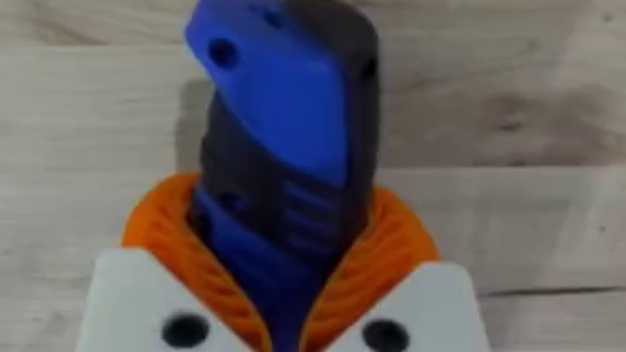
1. need distance the spot at 159,10 to the spot at 436,19
A. 6.0 centimeters
B. 8.9 centimeters
B
2. How far does the spot at 463,226 sit from the spot at 535,327?
A. 6.6 centimeters
B. 14.0 centimeters
C. 29.4 centimeters
A
3. I want to know how far the spot at 595,162 is from the spot at 0,342.
A. 80.0 centimeters
B. 25.1 centimeters
C. 44.8 centimeters
D. 142.8 centimeters
B
4. am i right that the spot at 535,327 is further from camera than the spot at 595,162
A. Yes
B. No
A
5. Camera distance of the spot at 451,142?
A. 40.7 centimeters
B. 22.3 centimeters
B
6. How far is the spot at 0,342 from where the picture was taken?
A. 25.4 centimeters
B. 8.7 centimeters
C. 5.1 centimeters
D. 14.8 centimeters
A
